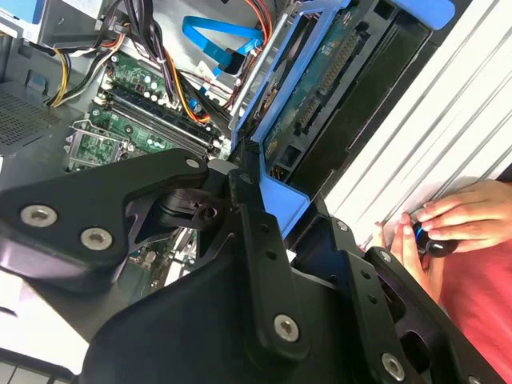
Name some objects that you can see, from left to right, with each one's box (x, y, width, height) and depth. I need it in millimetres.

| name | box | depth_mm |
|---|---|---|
| green motherboard | [67, 52, 162, 119] | 394 |
| green motherboard | [118, 230, 77, 73] | 471 |

